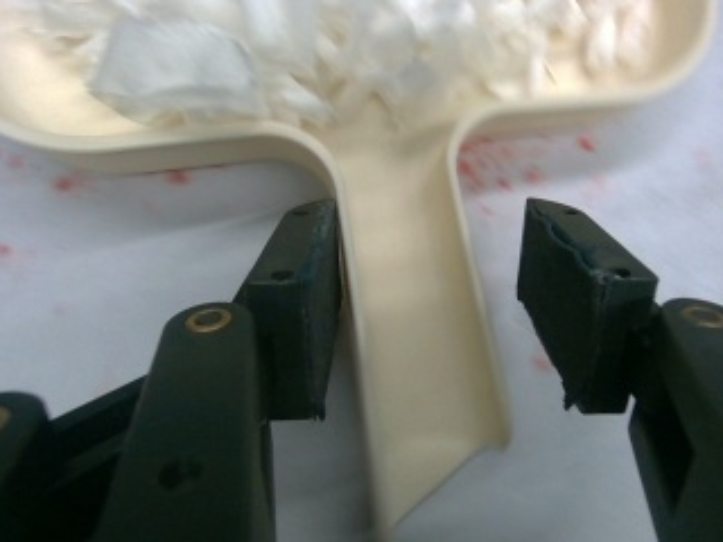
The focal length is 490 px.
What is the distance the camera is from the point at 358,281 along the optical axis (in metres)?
0.102

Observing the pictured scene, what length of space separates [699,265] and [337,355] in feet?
0.313

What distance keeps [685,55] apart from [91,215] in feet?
0.475

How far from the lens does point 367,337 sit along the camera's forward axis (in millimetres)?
100

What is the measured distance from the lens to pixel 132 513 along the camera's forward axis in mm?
45

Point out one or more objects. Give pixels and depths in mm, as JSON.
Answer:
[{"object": "dustpan", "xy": [423, 339], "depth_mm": 98}]

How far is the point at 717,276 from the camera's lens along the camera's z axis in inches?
4.68

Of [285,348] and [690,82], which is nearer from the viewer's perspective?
[285,348]

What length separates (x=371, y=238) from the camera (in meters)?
0.101

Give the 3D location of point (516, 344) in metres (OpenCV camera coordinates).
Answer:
(0.037, 0.017, 0.114)

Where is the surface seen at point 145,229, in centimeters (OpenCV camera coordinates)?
(-4.8, -0.9, 11.6)

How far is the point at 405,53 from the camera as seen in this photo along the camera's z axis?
9.1 centimetres

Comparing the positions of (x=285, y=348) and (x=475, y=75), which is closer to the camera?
(x=285, y=348)

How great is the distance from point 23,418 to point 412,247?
0.068 meters

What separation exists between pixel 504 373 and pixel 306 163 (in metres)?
0.064

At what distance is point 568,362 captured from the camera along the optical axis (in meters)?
0.081

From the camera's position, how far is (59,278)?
0.113m

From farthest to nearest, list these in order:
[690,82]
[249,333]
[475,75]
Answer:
[690,82] > [475,75] > [249,333]
